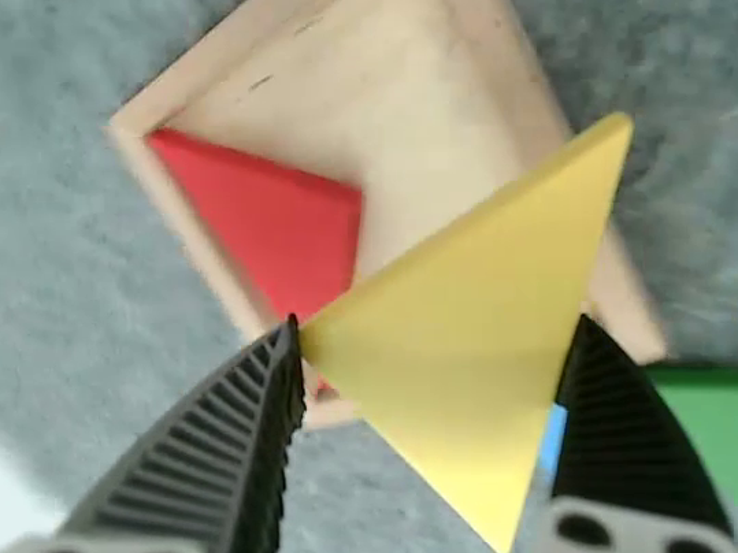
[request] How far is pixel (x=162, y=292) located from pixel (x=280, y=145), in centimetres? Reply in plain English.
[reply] Around 8.8 cm.
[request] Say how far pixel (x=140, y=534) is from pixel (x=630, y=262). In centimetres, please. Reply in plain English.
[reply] It's about 12.2 cm.
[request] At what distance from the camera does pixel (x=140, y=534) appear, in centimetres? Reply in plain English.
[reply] Maybe 7.9 cm.
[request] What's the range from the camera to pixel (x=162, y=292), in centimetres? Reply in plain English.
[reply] It's about 23.4 cm away.
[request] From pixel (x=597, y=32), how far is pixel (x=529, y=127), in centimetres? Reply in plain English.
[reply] It comes to 2.4 cm.
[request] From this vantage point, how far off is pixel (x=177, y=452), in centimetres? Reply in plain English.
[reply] About 9.2 cm.
